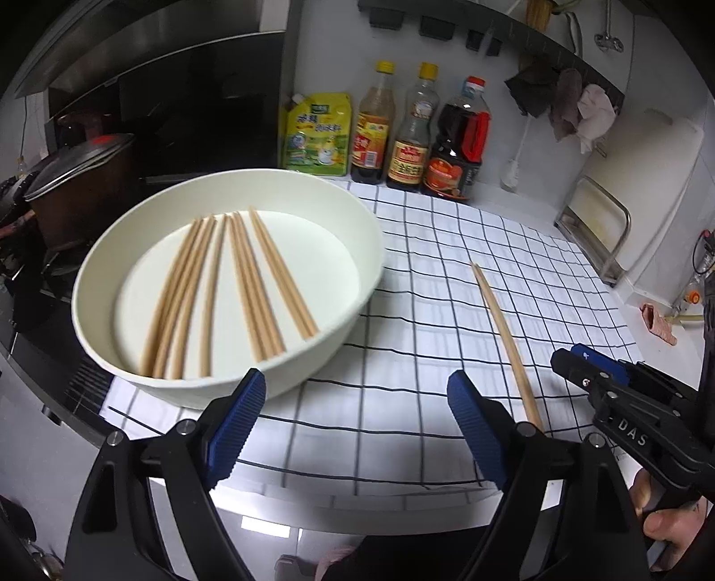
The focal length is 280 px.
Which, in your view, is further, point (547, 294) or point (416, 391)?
point (547, 294)

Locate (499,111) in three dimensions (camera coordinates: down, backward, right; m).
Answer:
(-0.385, -0.403, 0.292)

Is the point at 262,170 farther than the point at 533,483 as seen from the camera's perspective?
Yes

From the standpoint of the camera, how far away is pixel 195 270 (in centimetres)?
24.1

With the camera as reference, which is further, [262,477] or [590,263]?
[590,263]

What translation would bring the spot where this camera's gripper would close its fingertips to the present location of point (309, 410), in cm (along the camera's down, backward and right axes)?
(4.8, -6.0, -3.5)

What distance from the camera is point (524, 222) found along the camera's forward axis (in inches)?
20.79

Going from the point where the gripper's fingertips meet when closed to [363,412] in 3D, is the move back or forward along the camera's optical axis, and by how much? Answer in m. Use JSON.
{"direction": "forward", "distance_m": 0.066}

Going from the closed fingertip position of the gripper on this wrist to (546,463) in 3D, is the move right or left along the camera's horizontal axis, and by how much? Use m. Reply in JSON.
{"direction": "right", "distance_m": 0.054}

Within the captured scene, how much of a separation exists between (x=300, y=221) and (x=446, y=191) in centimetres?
28.4

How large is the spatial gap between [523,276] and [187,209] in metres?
0.483

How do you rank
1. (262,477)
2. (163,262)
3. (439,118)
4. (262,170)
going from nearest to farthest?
(262,477)
(163,262)
(262,170)
(439,118)

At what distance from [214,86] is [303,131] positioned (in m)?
0.208

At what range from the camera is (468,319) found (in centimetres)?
28.2

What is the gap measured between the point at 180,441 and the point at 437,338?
238mm

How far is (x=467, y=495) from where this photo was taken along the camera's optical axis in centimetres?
15.0

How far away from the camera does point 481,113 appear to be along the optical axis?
0.343m

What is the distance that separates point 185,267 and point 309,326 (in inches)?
6.13

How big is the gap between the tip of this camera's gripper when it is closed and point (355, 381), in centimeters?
9.0

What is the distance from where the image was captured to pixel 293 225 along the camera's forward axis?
1.047ft

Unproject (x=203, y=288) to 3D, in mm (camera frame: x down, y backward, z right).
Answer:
(-11, -231, -145)

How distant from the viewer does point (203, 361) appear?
18.0cm

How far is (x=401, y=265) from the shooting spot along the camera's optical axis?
1.087ft

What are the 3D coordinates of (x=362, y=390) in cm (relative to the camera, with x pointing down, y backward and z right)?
(7.2, -21.0, 0.4)

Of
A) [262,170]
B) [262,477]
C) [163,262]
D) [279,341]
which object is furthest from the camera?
[262,170]

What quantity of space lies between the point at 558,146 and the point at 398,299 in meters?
0.556

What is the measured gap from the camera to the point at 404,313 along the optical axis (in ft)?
0.904
